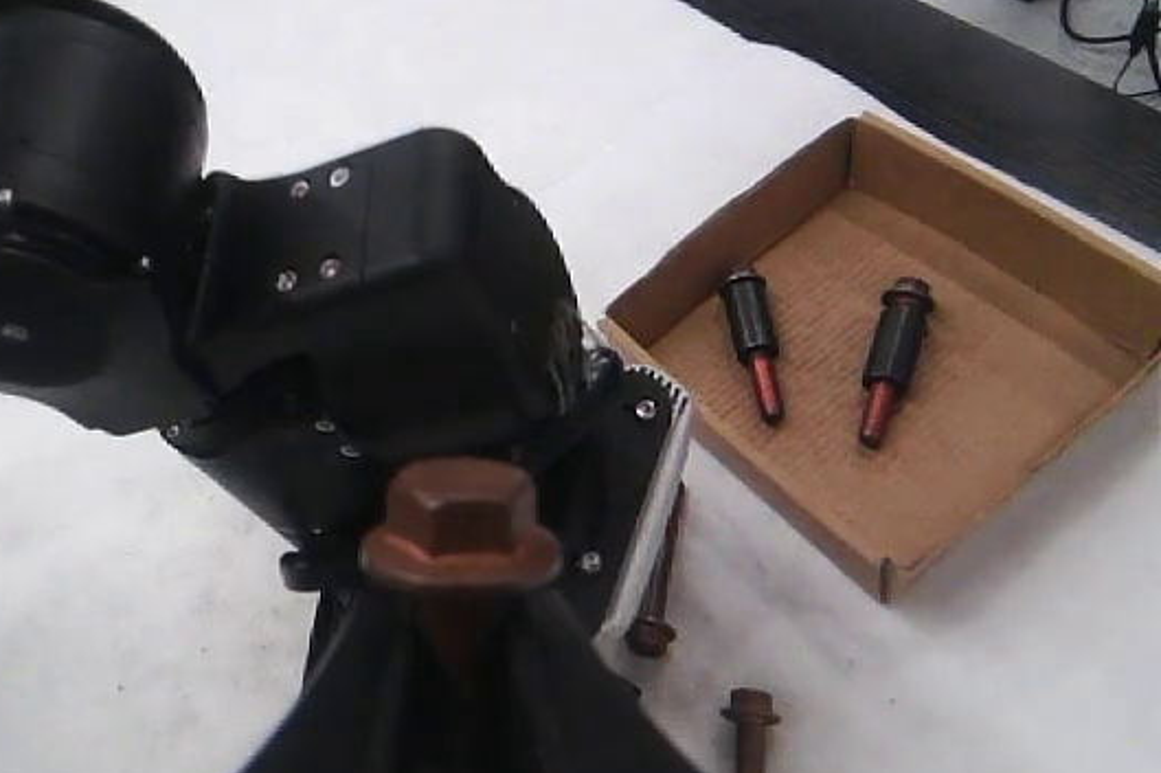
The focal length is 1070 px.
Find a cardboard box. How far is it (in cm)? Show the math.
Position in the image: (745, 457)
Edge pixels: (731, 470), (1037, 203)
Size in the image = sqrt((1037 - 731)^2 + (470 - 203)^2) = 406 px
Physical size: about 15.9 cm
Distance from the camera = focal length * physical size / size in the image = 1070 * 15.9 / 406 = 41.9 cm
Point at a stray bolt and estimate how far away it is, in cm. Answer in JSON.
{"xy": [749, 749], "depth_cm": 37.6}
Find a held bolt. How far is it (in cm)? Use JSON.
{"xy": [459, 532], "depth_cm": 10.7}
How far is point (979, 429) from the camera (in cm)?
42.3
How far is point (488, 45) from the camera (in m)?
0.632
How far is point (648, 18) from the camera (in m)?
0.604
